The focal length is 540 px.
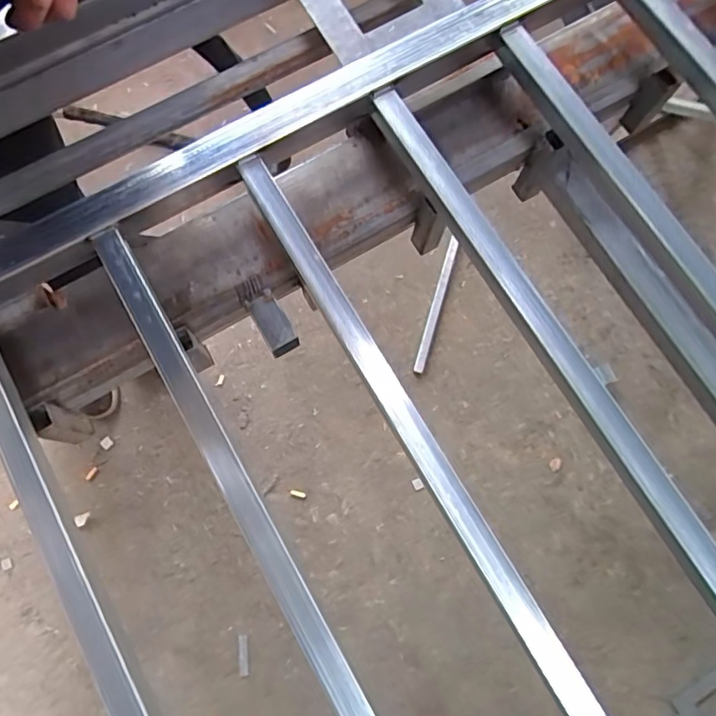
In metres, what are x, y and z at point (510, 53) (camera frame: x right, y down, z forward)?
(0.126, -0.252, 0.448)

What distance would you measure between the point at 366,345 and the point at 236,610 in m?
0.932

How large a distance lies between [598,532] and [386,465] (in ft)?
1.567

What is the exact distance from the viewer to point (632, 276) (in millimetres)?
565

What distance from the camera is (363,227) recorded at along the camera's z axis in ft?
1.519

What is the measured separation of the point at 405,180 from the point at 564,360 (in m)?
0.212

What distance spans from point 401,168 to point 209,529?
3.009 ft

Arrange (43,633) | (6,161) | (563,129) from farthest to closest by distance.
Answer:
(43,633) > (6,161) > (563,129)

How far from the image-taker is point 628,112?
522 millimetres

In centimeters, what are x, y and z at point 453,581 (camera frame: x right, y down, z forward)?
(19.6, 46.4, 113.2)

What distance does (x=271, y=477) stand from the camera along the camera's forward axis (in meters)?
1.178

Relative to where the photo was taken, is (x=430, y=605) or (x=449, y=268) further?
(x=449, y=268)

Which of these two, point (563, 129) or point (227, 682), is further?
point (227, 682)

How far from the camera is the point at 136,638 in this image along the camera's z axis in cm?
108.4

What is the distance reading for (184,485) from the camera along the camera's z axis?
1.146m

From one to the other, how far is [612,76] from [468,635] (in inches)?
40.97

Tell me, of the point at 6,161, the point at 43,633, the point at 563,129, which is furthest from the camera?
the point at 43,633

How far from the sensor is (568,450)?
4.091 ft

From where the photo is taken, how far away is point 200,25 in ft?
1.640

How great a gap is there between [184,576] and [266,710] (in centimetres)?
30.6

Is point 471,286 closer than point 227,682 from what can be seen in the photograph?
No

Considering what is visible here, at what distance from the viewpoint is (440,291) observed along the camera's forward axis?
4.180 feet

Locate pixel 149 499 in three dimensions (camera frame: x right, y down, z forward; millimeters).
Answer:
(-457, 308, 1148)
